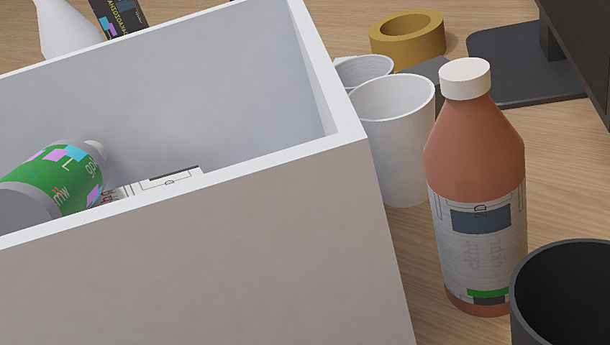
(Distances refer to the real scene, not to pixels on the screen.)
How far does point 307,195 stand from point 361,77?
0.419 metres

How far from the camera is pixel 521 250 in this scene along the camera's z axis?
0.378 meters

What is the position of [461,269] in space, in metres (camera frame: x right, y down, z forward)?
(0.115, 0.071, 0.386)

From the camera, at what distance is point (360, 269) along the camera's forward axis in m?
0.298

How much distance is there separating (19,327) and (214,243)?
0.120m

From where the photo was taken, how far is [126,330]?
0.982 ft

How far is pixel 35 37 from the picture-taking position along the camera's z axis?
156.7 centimetres

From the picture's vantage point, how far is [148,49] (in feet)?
1.648

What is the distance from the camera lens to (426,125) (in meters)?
0.478

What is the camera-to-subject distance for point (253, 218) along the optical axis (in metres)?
0.267

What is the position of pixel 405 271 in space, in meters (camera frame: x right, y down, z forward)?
(0.089, 0.088, 0.468)

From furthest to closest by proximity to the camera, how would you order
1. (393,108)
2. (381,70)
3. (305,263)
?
(381,70)
(393,108)
(305,263)

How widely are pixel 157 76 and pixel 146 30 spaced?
0.148ft

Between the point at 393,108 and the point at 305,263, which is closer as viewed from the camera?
the point at 305,263

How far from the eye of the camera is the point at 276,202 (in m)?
0.264

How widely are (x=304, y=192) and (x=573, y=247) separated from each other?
16.8 centimetres

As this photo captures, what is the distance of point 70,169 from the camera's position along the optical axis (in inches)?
16.89

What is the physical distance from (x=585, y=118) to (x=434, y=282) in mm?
275

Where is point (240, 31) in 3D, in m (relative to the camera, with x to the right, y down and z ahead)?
(-0.062, -0.136, 0.505)

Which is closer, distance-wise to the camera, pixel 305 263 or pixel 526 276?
pixel 305 263

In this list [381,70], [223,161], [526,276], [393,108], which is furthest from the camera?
[381,70]

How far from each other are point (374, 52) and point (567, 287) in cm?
53.1

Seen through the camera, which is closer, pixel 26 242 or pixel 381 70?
pixel 26 242
